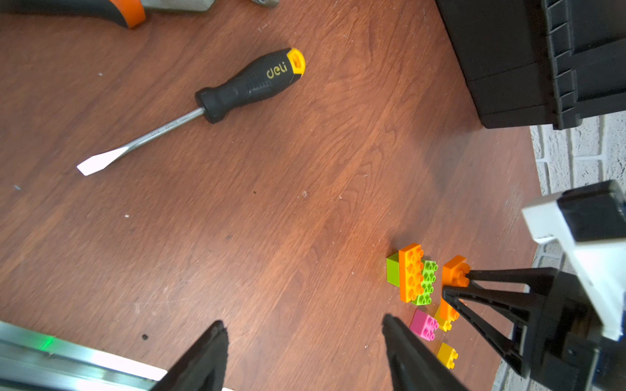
the screwdriver at column 277, row 69 from fingertips, gripper axes (mm) ... left: 24, then up: 95, then forward: 125
